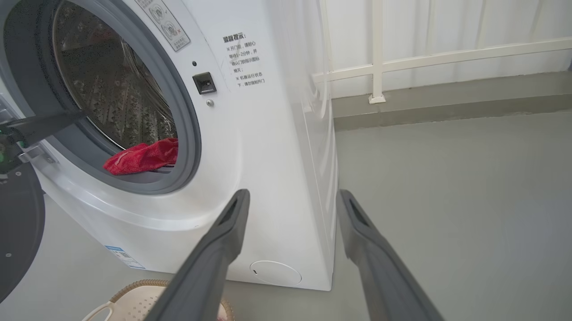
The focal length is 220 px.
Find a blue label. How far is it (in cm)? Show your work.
Location: (123, 258)
Opposite edges: (110, 245), (139, 269)
Apparent size = √((139 − 110)² + (269 − 245)²) = 38 px
True size ≈ 10.4 cm
Depth = focal length × true size ÷ apparent size = 220 × 10.4 ÷ 38 = 60.2 cm
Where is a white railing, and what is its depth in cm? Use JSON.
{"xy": [378, 53], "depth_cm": 87.7}
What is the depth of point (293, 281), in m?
0.43
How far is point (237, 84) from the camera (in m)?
0.22
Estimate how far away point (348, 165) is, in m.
0.78
